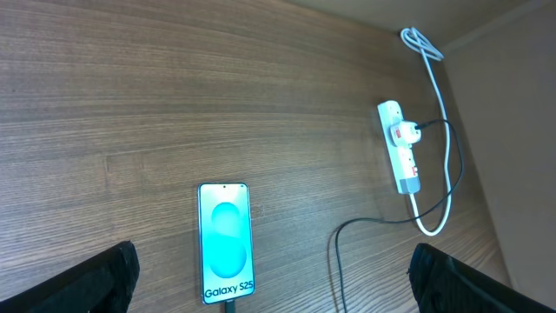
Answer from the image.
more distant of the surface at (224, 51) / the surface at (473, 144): surface at (473, 144)
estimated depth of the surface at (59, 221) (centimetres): 28
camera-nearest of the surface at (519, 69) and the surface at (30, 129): surface at (30, 129)
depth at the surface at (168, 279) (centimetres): 32
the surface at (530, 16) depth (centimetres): 72
